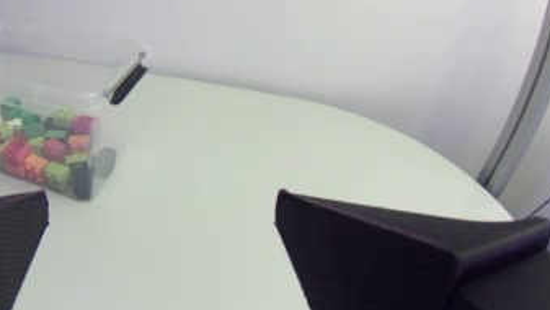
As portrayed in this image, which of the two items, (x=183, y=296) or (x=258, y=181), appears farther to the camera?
(x=258, y=181)

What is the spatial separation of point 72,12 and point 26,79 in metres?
0.29

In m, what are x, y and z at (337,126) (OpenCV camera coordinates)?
(0.128, -0.055, 0.753)

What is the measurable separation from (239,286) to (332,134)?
0.40m

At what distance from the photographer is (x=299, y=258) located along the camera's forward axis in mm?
98

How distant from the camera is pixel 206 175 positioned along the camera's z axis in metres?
0.55

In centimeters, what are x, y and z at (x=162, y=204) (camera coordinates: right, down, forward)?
(-14.7, 6.9, 47.8)

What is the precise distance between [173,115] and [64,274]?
37.7cm

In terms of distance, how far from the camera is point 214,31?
0.74 m

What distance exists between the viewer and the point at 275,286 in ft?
1.38

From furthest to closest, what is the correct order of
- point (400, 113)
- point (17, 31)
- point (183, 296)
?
1. point (400, 113)
2. point (17, 31)
3. point (183, 296)

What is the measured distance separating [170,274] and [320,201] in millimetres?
352

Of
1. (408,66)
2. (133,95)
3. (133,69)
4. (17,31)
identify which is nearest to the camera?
(133,69)

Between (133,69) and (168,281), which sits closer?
(168,281)

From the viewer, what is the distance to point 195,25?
0.73m

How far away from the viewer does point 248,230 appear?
18.90 inches

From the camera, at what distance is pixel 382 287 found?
6.7cm

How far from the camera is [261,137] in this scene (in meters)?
0.66

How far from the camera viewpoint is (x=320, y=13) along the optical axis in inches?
28.45

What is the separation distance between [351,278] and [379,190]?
56.0cm

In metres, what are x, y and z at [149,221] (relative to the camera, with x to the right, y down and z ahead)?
(-0.156, 0.087, 0.450)

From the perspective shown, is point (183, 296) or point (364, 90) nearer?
point (183, 296)

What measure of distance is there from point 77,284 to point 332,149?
48.0cm
